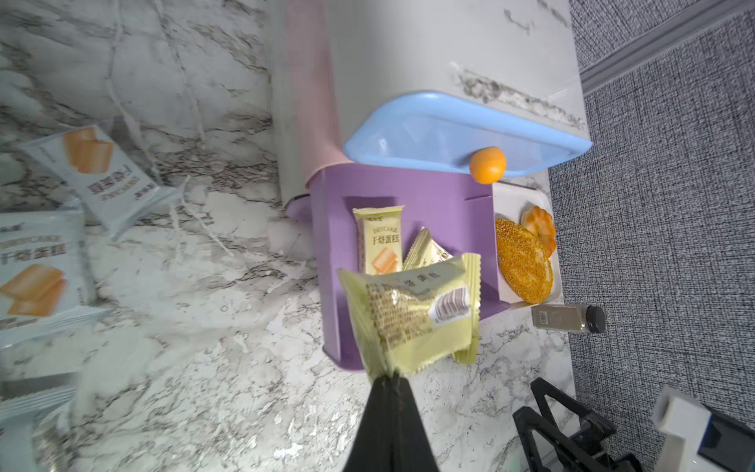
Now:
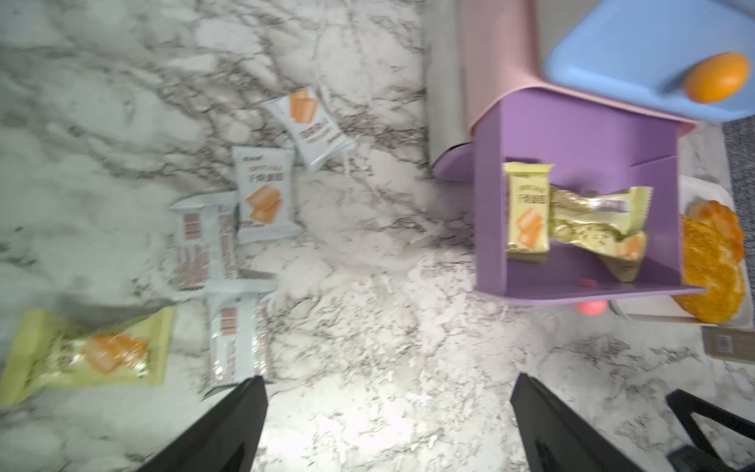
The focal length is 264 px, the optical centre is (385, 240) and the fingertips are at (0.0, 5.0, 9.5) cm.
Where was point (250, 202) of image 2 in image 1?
[6, 293]
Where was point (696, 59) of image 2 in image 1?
[473, 149]
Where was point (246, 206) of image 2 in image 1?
[2, 299]
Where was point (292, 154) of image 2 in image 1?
[79, 215]
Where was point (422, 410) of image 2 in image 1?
[293, 462]
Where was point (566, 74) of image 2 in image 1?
[367, 159]
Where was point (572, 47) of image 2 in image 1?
[362, 143]
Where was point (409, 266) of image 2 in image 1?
[268, 318]
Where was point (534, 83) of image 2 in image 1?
[346, 160]
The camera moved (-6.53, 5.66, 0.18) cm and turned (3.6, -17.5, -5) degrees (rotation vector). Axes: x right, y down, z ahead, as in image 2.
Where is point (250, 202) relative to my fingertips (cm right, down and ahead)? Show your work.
In image 1: (6, 293)
Lens distortion: small
Corrected for the turn = (6, 293) rotated by (-3.6, 17.5, 5) degrees = (177, 272)
Parallax in x = 177 - 250 = -73 px
Pixels from centre = 177 - 385 = -208 px
Depth = (focal length * move right - pixels from centre * move ahead) / parallax = (264 * (-6.53) - (-208) * 0.18) / (-73) = (-1723.92 - (-37.44)) / (-73) = -1686.48 / (-73) = 23.1 cm
Right of the camera ~ -11.9 cm
Down from the camera ~ -3.1 cm
From the fingertips = (right, down, depth) - fingertips = (-11.9, -3.1, 23.1) - (0.0, 5.0, 9.5) = (-11.9, -8.1, 13.6) cm
Between the fingers? no
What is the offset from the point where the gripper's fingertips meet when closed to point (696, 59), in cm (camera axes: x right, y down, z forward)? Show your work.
In image 1: (473, 149)
Lens distortion: small
Corrected for the turn = (473, 149) rotated by (-3.6, 17.5, 5) degrees = (582, 166)
Parallax in x = 582 - 696 = -114 px
Pixels from centre = 582 - 385 = 197 px
Depth = (focal length * move right - pixels from centre * move ahead) / parallax = (264 * (-6.53) - 197 * 0.18) / (-114) = (-1723.92 - 35.46) / (-114) = -1759.38 / (-114) = 15.4 cm
Right of the camera ~ 18.2 cm
Down from the camera ~ -10.0 cm
From the fingertips = (right, down, depth) - fingertips = (18.2, -10.0, 15.4) - (0.0, 5.0, 9.5) = (18.2, -15.0, 5.9) cm
Between the fingers? no
